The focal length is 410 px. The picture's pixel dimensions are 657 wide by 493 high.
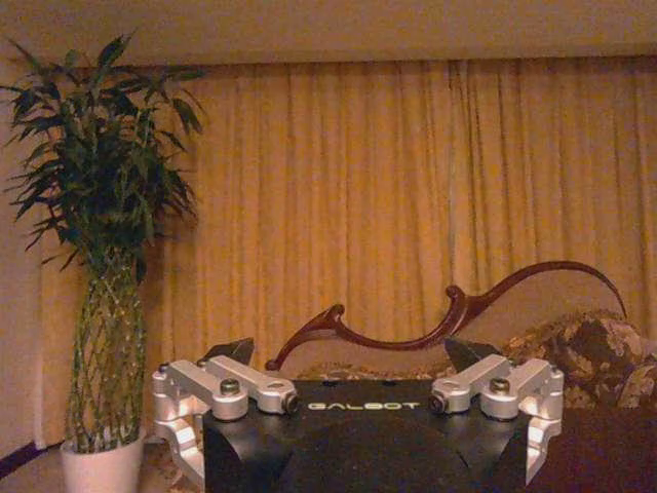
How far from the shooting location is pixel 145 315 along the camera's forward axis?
7.803 feet

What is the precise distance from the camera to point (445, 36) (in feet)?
7.054

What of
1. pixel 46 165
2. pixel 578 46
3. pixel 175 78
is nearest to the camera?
pixel 46 165

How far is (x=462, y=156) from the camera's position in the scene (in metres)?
2.458

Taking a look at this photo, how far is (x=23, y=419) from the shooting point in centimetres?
228.8

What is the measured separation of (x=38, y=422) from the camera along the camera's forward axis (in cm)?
236.1

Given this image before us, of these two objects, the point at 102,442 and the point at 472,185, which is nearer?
the point at 102,442

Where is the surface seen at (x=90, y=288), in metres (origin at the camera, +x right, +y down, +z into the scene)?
(-0.998, 0.150, 1.679)

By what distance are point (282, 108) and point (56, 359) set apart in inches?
79.86

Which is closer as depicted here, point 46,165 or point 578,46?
point 46,165

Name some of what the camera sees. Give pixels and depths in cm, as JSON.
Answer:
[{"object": "white pot", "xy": [101, 467], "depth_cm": 163.4}]

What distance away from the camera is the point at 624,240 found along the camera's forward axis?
2.434m

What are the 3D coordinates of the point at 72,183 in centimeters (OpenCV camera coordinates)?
(-104.1, -27.9, 162.4)

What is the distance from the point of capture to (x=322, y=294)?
7.987 feet

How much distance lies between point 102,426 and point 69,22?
188.9cm

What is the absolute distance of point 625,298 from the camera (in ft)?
7.987

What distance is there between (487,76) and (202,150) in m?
1.817

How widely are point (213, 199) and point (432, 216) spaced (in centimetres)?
132.9
